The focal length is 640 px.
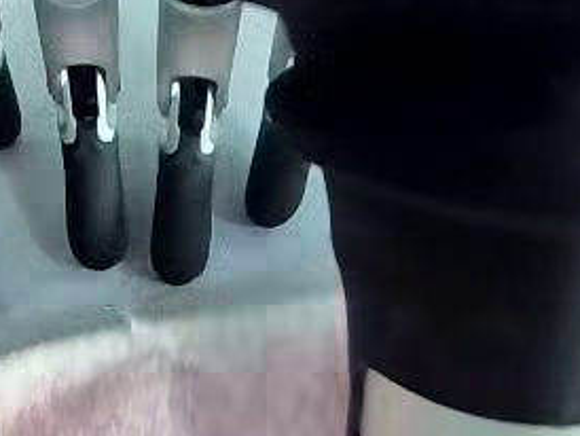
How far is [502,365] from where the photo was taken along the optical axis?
6.3 cm

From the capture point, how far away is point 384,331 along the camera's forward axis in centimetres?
6.8

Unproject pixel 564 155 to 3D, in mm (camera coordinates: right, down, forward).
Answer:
(22, -5, 54)

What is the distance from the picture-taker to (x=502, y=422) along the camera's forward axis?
0.216 feet

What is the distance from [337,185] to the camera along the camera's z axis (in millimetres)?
64

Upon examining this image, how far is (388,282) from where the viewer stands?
0.065 metres

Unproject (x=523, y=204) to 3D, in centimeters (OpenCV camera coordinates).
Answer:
(1.9, -0.1, 5.6)

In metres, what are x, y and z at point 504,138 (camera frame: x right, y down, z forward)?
(0.018, -0.007, 0.056)

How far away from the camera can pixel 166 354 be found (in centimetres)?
13.4

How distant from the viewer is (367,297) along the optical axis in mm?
68

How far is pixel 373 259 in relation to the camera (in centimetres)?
6.5

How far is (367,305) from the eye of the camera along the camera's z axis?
6.9 centimetres
